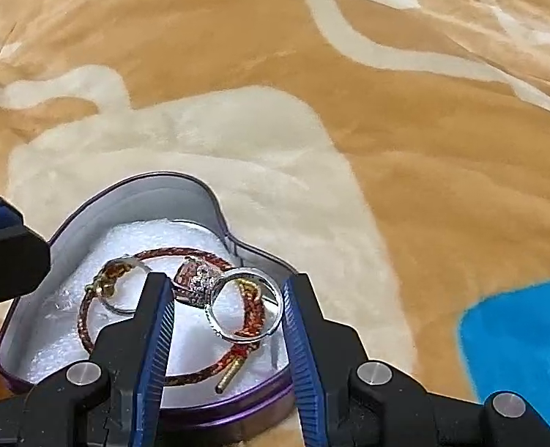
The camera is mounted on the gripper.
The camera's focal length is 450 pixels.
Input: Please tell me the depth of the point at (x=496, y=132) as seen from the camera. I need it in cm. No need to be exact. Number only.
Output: 21
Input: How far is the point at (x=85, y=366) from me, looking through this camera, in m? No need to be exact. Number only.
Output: 0.08
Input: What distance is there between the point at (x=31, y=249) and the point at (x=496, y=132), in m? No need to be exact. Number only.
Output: 0.21
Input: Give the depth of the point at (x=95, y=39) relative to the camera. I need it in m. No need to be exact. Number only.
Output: 0.24
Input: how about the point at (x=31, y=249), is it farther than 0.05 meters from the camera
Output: Yes
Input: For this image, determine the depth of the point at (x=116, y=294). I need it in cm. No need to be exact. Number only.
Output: 15
